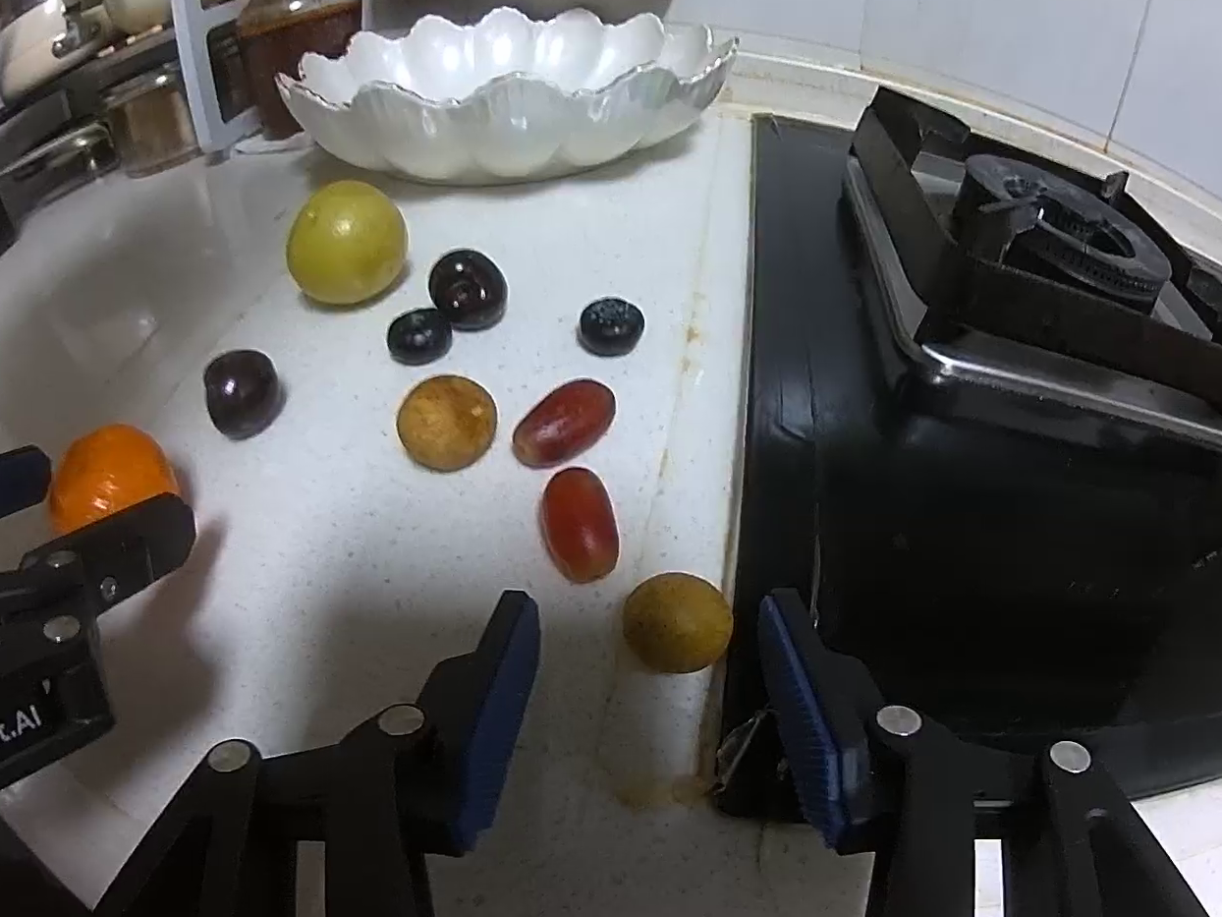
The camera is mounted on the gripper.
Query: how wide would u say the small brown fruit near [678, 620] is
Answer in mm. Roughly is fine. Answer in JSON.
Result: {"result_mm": 23}
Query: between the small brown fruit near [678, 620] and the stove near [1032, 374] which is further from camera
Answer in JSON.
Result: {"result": "stove"}
